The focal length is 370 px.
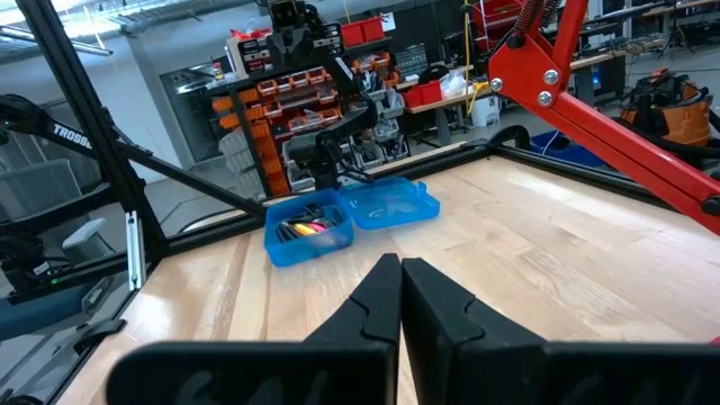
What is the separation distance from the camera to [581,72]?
2.824 meters

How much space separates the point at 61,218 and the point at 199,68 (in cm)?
489.1

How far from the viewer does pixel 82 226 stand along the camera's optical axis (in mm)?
1741

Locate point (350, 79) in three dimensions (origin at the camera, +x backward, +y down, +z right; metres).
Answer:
(-0.858, -0.295, -0.027)

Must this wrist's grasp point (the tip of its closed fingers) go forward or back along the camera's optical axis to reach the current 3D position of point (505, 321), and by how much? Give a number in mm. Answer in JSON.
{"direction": "back", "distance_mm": 44}

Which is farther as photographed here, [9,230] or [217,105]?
[217,105]

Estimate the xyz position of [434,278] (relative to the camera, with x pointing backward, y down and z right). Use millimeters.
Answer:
(-86, 17, 17)

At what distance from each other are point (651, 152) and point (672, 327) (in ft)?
0.516

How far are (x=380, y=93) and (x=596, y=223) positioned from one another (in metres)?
1.862

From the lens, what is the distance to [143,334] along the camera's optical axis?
1.547 ft

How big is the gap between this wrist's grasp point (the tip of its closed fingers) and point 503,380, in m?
0.065

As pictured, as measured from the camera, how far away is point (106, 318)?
521mm

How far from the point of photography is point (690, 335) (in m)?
0.268

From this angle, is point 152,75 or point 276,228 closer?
point 276,228

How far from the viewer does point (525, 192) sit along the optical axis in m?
0.572

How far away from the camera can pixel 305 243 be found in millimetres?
525

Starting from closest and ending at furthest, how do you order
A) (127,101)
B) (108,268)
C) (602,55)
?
(108,268) < (602,55) < (127,101)

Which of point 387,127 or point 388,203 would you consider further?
point 387,127

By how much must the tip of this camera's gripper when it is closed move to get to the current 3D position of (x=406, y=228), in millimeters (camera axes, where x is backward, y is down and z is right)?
(-453, 18, 58)

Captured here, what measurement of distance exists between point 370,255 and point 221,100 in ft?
7.742

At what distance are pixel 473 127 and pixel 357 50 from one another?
2817mm

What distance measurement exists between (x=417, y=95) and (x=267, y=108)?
0.961 m

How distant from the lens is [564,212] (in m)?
0.484

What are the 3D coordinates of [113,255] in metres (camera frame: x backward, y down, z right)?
(-0.738, 0.104, -0.507)

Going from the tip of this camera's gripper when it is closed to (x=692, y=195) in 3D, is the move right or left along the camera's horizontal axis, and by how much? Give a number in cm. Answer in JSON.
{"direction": "right", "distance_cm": 16.9}

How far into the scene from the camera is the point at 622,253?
374 mm

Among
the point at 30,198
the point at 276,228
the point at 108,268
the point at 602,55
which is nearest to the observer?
the point at 276,228
